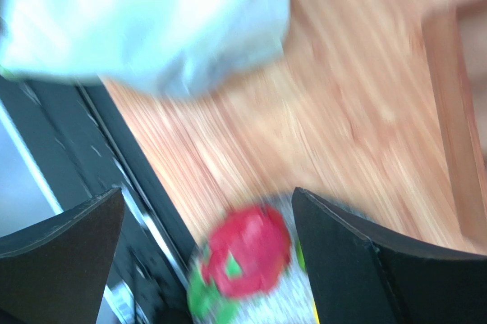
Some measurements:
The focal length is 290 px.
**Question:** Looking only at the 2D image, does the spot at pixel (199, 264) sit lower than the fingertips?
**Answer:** yes

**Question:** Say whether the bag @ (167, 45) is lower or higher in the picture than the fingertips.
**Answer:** higher

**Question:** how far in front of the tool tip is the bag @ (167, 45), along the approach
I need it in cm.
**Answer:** 17.2

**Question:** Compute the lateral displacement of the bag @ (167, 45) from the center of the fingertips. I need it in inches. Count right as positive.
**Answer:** -1.5

